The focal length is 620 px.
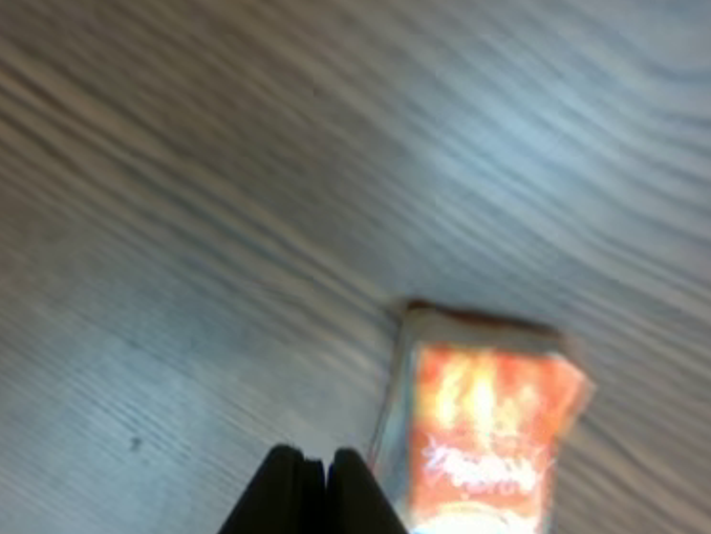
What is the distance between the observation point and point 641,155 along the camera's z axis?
0.621 feet

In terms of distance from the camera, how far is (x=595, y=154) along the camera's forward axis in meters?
0.189

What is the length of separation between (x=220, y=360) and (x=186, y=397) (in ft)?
0.062

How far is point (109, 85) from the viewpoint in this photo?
7.10 inches

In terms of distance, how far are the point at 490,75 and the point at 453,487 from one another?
120mm

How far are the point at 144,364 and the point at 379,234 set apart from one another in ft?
0.297

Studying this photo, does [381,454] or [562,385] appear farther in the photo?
[381,454]

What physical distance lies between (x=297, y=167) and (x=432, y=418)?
0.274 feet

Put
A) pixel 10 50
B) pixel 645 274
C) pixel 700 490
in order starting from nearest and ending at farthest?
pixel 10 50 → pixel 645 274 → pixel 700 490

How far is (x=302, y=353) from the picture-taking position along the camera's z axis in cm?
20.6

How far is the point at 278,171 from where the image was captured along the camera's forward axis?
0.189m

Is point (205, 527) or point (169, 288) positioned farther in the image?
point (205, 527)

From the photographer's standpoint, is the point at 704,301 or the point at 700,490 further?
the point at 700,490

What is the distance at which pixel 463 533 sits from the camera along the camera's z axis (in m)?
0.187

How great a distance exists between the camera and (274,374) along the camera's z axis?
0.682 ft

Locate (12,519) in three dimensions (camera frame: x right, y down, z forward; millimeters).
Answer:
(-129, 95, 224)

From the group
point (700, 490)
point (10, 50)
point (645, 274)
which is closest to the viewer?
point (10, 50)

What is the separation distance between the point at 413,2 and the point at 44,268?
14.1 centimetres

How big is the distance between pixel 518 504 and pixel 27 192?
0.177 meters

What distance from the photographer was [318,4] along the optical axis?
175 mm

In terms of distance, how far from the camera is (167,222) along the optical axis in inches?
7.58

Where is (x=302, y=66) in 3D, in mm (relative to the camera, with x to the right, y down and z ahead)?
(-16, -59, 180)

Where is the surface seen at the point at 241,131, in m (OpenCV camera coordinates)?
(-0.034, -0.041, 0.185)
